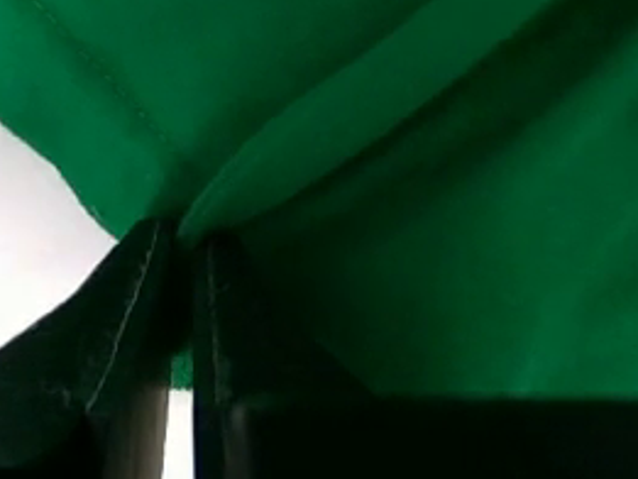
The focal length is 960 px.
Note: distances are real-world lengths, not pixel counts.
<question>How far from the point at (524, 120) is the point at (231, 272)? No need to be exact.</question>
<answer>4 cm</answer>
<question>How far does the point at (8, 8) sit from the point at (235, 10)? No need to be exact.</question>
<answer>3 cm</answer>
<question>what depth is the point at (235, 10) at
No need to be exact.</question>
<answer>12 cm</answer>
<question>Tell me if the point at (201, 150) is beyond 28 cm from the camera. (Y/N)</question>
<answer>N</answer>
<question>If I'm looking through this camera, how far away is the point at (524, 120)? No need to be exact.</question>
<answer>12 cm</answer>
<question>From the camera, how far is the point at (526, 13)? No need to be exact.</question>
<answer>11 cm</answer>
